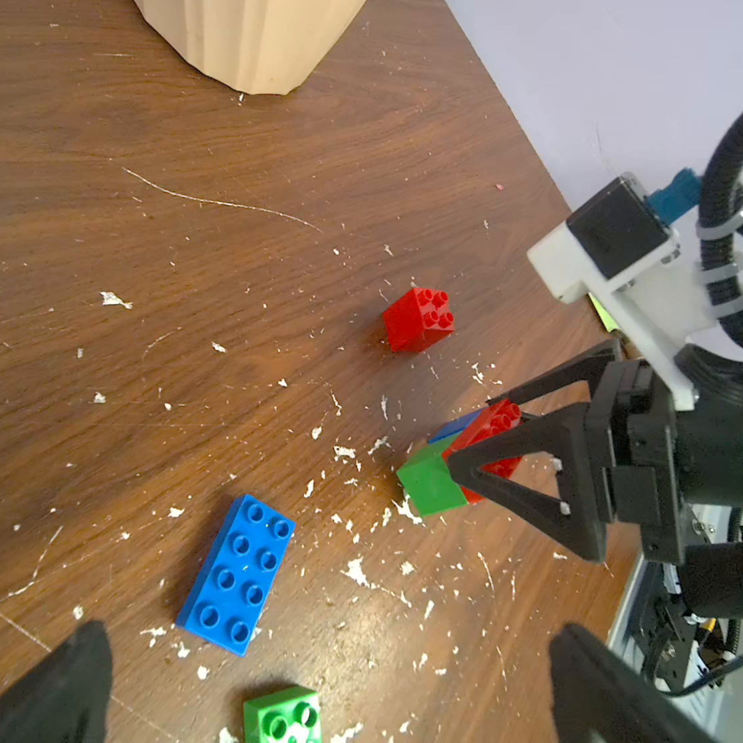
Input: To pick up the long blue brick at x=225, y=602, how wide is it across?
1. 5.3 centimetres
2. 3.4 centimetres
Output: 2.
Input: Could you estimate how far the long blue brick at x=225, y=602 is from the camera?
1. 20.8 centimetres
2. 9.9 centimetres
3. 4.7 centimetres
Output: 1.
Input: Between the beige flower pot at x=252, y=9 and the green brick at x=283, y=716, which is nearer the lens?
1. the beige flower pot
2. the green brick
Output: 2.
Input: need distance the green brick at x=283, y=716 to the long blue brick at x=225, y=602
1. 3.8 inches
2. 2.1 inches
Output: 2.
